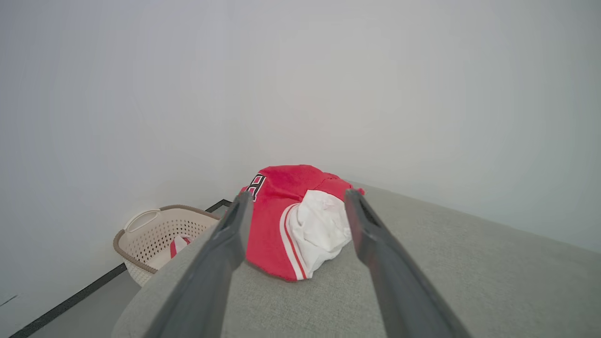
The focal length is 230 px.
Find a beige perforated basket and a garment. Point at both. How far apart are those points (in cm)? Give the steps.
Beige perforated basket: at (142, 241), depth ≈ 66.3 cm
Garment: at (299, 236), depth ≈ 29.8 cm
Gap across the image ≈ 47.3 cm
Depth gap = 66.3 - 29.8 = 36.5 cm
Straight-line distance = √(gap across the image² + depth gap²) = √(47.3² + 36.5²) = 59.7 cm
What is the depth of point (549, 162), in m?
0.541
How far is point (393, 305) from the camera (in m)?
0.061
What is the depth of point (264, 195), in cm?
38.8
